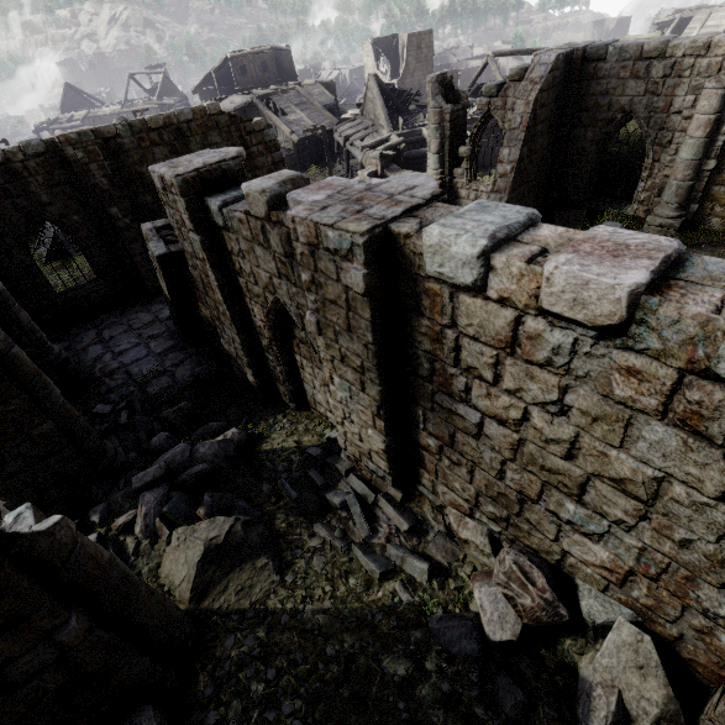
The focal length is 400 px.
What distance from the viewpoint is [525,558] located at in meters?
4.80

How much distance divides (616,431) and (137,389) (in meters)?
12.4

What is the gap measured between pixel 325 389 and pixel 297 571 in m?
3.37

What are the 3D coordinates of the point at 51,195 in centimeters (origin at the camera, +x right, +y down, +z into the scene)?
(-1071, -573, 1335)

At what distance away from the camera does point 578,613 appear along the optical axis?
466 centimetres

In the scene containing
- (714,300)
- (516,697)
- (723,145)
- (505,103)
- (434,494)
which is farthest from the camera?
(505,103)

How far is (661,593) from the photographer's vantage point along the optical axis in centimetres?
379

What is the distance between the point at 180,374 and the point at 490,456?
1040cm

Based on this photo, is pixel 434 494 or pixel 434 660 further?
pixel 434 494

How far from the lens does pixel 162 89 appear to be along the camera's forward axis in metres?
51.1

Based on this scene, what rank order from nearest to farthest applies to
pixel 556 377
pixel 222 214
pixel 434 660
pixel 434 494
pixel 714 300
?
1. pixel 714 300
2. pixel 556 377
3. pixel 434 660
4. pixel 434 494
5. pixel 222 214

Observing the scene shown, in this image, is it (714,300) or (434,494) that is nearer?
(714,300)

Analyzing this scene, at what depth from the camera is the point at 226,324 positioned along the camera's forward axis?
885cm

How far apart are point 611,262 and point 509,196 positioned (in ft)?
44.2

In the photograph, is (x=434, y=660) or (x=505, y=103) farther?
(x=505, y=103)

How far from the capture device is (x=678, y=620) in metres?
3.82

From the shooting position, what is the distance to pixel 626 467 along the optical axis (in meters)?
3.32

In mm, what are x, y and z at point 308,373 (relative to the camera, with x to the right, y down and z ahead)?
(-1166, 235, 8420)

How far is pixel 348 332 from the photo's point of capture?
16.0 ft

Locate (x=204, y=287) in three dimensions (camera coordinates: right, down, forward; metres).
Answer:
(-3.48, -1.66, 8.62)

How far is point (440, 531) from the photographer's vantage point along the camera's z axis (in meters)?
6.06

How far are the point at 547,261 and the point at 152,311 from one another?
15.8m

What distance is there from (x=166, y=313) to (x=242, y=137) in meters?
8.31
